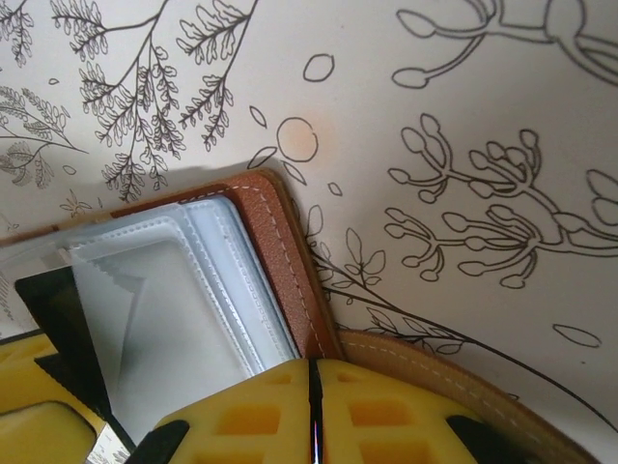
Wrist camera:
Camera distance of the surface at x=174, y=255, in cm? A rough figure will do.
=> The depth is 9 cm.
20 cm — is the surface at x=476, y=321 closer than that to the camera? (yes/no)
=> yes
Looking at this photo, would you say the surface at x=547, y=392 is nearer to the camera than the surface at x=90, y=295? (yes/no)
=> yes
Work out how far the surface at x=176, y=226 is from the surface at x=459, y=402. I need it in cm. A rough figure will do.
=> Roughly 7 cm.
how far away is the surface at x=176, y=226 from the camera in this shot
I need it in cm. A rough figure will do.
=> It's 8 cm away.
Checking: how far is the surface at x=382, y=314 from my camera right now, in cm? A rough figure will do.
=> Looks like 8 cm.
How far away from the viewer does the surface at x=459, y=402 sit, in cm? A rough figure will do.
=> Maybe 7 cm.
